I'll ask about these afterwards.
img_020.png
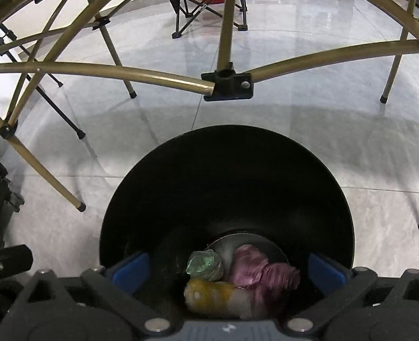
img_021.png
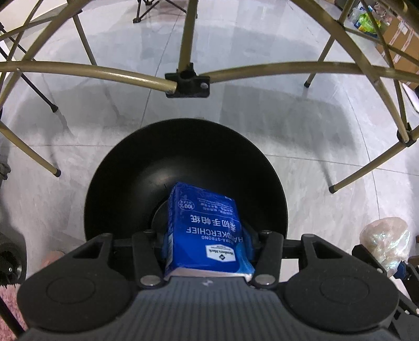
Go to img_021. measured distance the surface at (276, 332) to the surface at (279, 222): 16.8 centimetres
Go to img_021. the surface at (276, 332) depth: 3.6 centimetres
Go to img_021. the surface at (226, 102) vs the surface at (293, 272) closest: the surface at (293, 272)
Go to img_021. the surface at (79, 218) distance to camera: 42.3 centimetres
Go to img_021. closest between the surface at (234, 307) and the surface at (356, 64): the surface at (234, 307)
